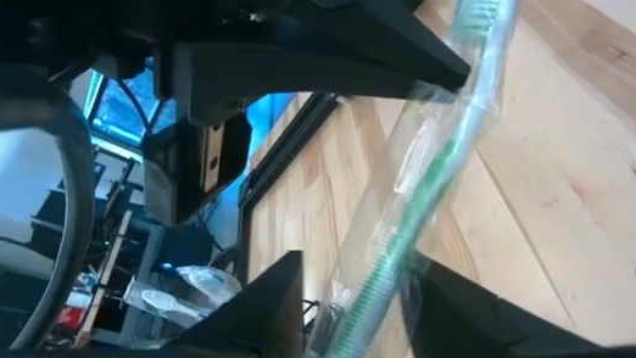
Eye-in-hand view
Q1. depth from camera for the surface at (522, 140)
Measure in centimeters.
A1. 31.4 centimeters

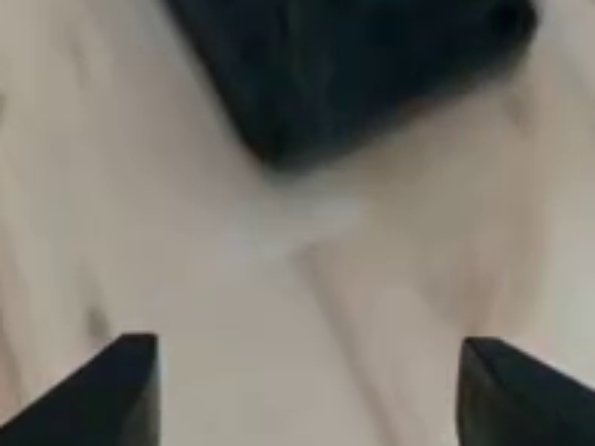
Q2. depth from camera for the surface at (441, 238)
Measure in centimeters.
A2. 24.5 centimeters

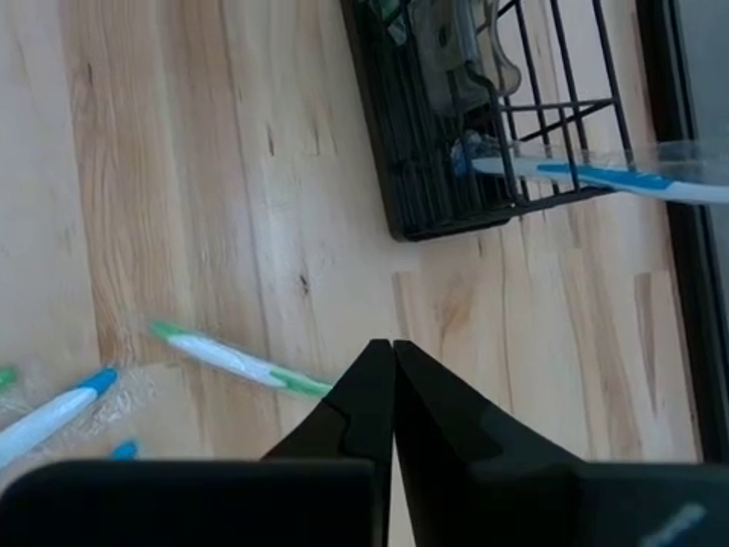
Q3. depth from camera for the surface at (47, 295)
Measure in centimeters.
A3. 21.4 centimeters

